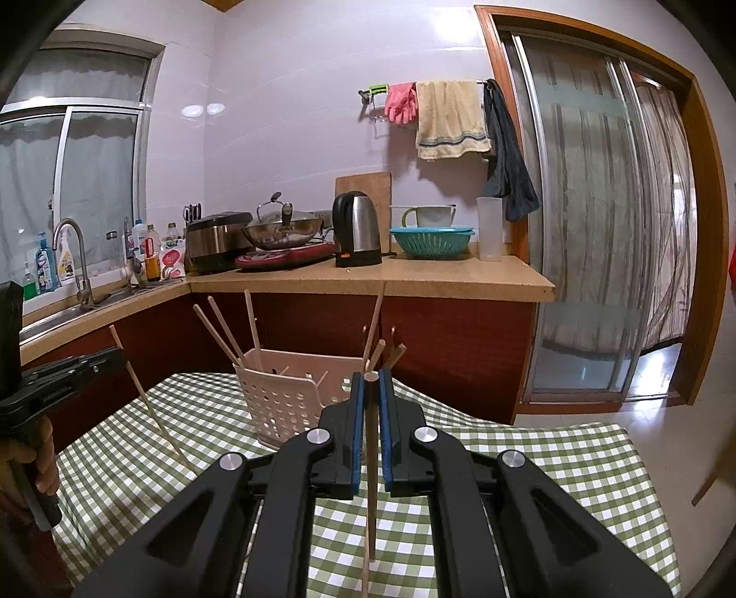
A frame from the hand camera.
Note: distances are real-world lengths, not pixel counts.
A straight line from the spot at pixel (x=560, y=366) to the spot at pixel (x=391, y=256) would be 1.150 m long.
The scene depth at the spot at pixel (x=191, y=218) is 1.085 m.
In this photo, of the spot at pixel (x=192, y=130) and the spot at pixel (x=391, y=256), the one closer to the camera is the spot at pixel (x=391, y=256).
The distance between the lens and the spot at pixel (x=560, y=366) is 1.301 m.
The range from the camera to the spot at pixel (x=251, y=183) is 1.319 m.
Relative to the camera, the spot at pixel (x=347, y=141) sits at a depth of 1.107 m.
